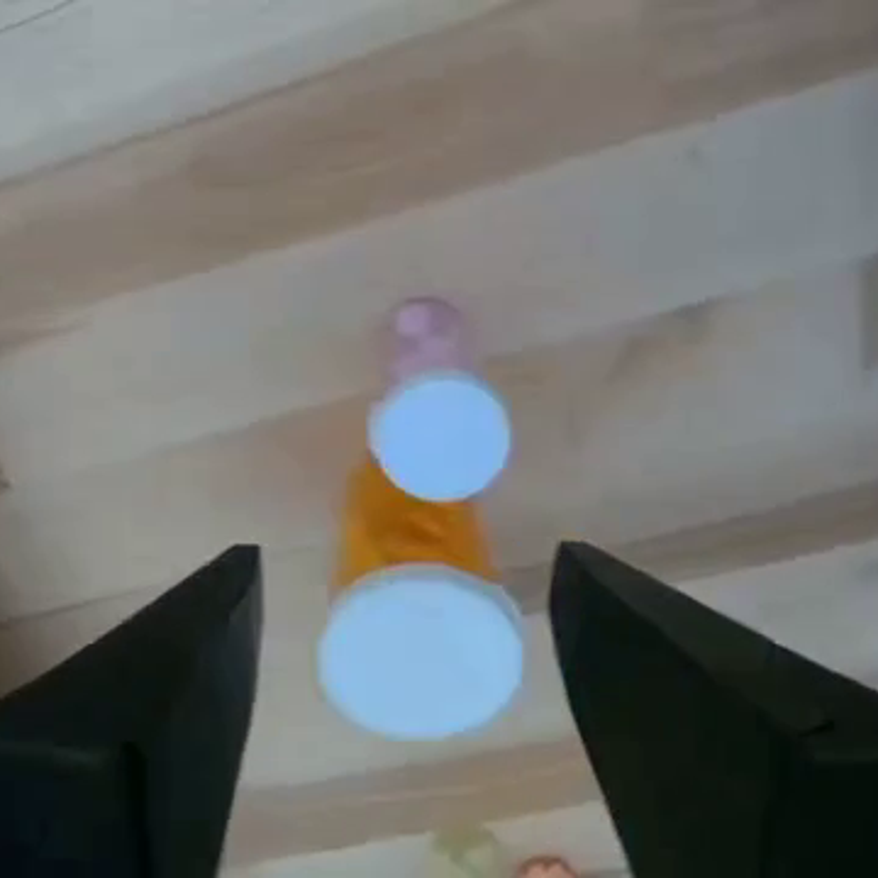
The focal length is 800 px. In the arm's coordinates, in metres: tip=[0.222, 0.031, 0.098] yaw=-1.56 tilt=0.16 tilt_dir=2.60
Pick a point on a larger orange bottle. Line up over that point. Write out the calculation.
Larger orange bottle: pixel (423, 640)
Going straight down, the gripper lands at: (409, 413)
Error right in the image ~ 0.004 m
Error up in the image ~ -0.048 m
Image right, in the arm's axes = (cos(yaw), sin(yaw)) = (cos(-1.56), sin(-1.56)) = (0.011, -1.000)
Image up, in the arm's axes = (-sin(yaw), cos(yaw)) = (1.000, 0.011)
Move = error right * image right + error up * image up = 0.004 * (0.011, -1.000) + (-0.048) * (1.000, 0.011) = (-0.048, -0.005) m
New position = tip + move = (0.222, 0.031) + (-0.048, -0.005) = (0.174, 0.026) m
Length of the move = sqrt((-0.048)**2 + (-0.005)**2) = 0.048 m
Lined up before moving (within 0.02 m)? 0.048 >= 0.02, so no
